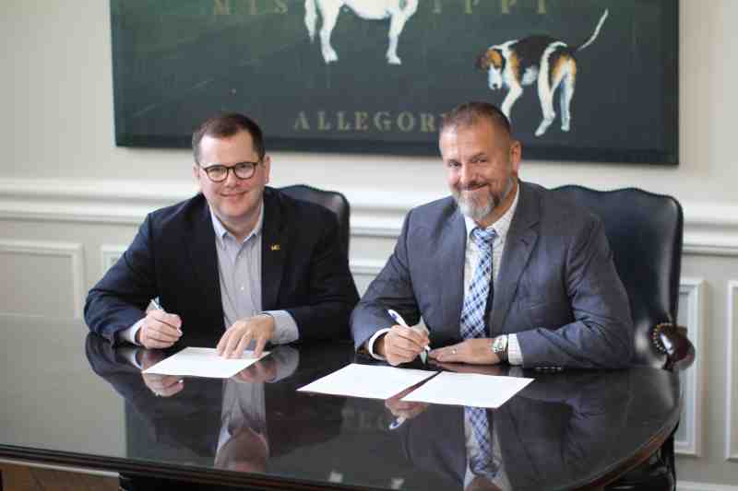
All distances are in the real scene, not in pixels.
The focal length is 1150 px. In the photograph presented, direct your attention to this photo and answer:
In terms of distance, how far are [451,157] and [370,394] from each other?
2.46ft

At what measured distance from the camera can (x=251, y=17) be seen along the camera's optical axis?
175 inches

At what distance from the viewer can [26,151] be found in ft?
16.5

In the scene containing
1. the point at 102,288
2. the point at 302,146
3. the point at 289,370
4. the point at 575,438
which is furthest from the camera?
the point at 302,146

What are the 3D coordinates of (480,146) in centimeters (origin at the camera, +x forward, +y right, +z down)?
(300, 29, -26)

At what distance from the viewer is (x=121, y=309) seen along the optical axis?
329 centimetres

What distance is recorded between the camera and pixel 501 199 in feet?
10.0

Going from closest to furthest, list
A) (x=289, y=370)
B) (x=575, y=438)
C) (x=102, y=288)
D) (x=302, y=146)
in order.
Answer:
(x=575, y=438) → (x=289, y=370) → (x=102, y=288) → (x=302, y=146)

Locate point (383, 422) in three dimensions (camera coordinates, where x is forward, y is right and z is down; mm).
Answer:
(2381, 30, 366)

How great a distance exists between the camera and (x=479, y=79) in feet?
13.6

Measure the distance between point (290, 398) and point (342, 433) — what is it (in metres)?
0.31

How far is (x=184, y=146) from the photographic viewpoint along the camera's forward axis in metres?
4.66

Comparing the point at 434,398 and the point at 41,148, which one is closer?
the point at 434,398

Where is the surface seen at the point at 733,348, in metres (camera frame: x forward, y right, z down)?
(4.02, 1.27, 0.36)

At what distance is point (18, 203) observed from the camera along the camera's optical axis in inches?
198

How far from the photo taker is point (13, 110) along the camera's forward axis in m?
5.04

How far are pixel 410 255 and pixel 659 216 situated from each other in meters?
0.76

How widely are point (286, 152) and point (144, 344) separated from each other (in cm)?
154

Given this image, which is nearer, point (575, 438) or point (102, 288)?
point (575, 438)

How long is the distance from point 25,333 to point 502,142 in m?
1.51

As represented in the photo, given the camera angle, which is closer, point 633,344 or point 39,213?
point 633,344

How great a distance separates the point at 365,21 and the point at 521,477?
2.58 meters

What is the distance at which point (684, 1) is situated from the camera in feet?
12.7
